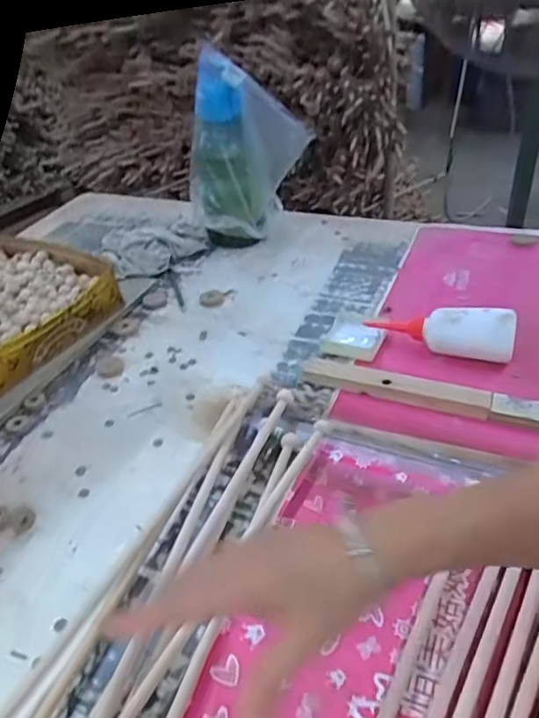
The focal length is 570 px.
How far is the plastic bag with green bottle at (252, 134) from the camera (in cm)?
92.8
